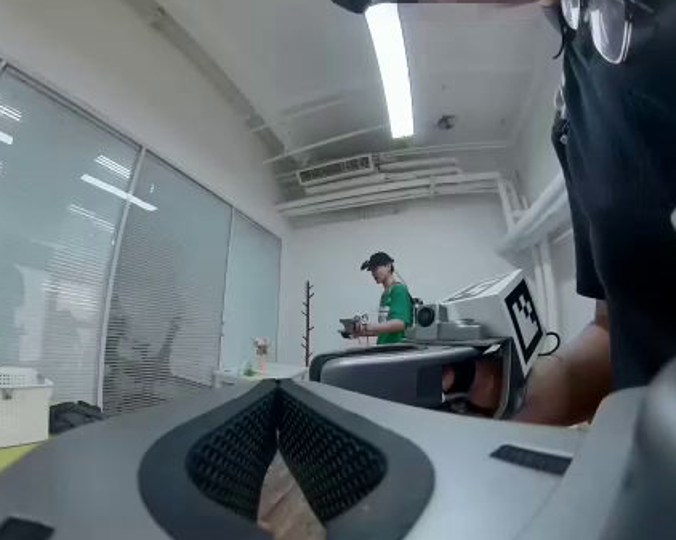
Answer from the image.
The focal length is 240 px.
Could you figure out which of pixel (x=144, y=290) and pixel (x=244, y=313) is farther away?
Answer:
Of the two, pixel (x=144, y=290) and pixel (x=244, y=313), the farther is pixel (x=244, y=313).
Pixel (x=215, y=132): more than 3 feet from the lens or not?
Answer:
Yes
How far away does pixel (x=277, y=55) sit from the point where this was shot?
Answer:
Seen from the camera, pixel (x=277, y=55) lies at a depth of 5.5 feet.
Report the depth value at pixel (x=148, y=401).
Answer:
The distance between the lens and pixel (x=148, y=401) is 3.8 feet.
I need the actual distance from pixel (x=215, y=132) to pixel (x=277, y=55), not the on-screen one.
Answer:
A string stretched from pixel (x=215, y=132) to pixel (x=277, y=55) would measure 3.1 feet.
